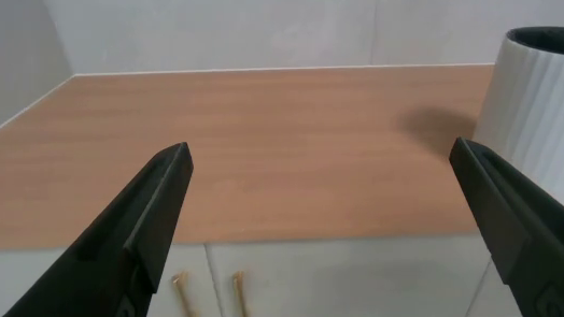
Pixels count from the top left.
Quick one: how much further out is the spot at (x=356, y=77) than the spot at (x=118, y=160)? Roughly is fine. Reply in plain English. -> Seen from the camera, the spot at (x=356, y=77) lies further off than the spot at (x=118, y=160) by about 273 millimeters.
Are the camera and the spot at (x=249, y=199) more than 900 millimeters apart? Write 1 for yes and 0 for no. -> 0
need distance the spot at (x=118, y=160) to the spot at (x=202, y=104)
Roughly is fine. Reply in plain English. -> In the real scene, the spot at (x=118, y=160) and the spot at (x=202, y=104) are separated by 224 millimeters, point to point.
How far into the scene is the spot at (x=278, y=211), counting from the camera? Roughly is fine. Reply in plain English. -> The depth of the spot at (x=278, y=211) is 449 millimeters.
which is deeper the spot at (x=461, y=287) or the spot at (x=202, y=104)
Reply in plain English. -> Between the spot at (x=461, y=287) and the spot at (x=202, y=104), the more distant from the lens is the spot at (x=202, y=104).
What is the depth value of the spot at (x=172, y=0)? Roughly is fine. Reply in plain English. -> Seen from the camera, the spot at (x=172, y=0) lies at a depth of 828 millimeters.
